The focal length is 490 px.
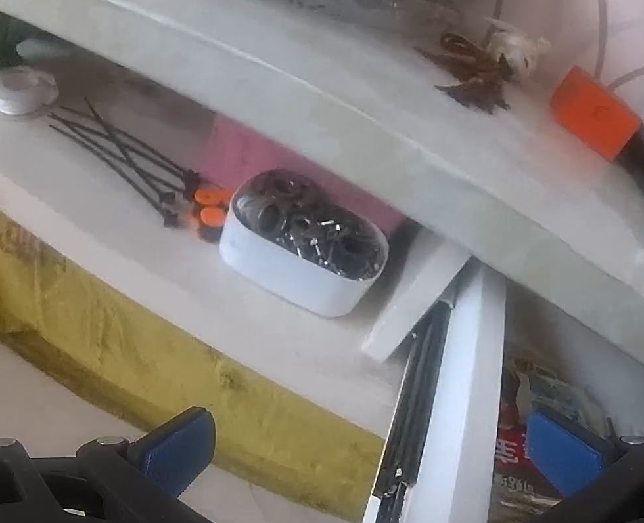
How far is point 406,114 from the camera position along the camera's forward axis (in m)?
0.222

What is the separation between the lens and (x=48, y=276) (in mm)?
392

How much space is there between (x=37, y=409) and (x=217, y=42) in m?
0.407

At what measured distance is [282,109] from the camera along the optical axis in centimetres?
21.1

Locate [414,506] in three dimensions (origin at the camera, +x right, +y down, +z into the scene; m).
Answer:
(0.036, 0.099, 0.179)

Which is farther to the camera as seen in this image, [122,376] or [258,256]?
[122,376]

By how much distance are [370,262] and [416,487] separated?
0.526 ft

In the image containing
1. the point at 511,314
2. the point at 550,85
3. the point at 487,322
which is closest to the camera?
the point at 487,322

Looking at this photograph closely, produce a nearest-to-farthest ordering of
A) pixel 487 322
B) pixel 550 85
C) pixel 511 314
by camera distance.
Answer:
pixel 487 322
pixel 511 314
pixel 550 85

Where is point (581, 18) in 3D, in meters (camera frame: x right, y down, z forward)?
(0.280, -0.279, 0.446)

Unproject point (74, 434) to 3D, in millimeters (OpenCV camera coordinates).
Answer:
(-250, 165, 424)

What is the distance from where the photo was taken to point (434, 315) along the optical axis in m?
0.282

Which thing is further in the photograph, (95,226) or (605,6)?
(605,6)

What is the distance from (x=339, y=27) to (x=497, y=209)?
165 millimetres

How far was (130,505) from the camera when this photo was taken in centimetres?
6.9

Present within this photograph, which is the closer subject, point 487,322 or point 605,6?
point 487,322

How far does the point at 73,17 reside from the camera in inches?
8.38

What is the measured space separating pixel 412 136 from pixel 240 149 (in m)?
0.175

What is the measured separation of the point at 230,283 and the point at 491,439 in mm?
193

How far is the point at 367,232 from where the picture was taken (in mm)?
338

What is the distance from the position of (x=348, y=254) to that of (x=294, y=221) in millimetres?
41

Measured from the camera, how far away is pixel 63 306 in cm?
40.0

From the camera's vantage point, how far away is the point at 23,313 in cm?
41.5
